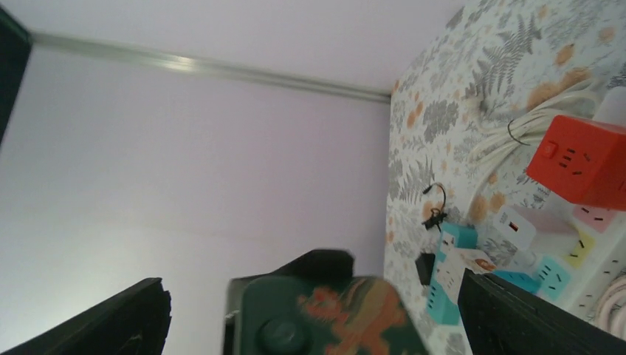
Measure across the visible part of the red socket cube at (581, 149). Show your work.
Actual size ≈ 6.7 cm
Opposite edges: (573, 203), (587, 119)
Size in the image = √((587 − 573)² + (203 − 119)²) = 85 px
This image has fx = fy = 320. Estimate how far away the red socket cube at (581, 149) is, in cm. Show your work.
Depth = focal length × actual size ÷ size in the image = 320 × 6.7 ÷ 85 = 25.2 cm
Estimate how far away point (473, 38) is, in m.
0.548
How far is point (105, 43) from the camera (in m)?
0.801
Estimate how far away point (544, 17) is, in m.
0.405
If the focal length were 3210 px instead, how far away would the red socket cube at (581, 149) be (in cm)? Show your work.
Depth = focal length × actual size ÷ size in the image = 3210 × 6.7 ÷ 85 = 253.0 cm
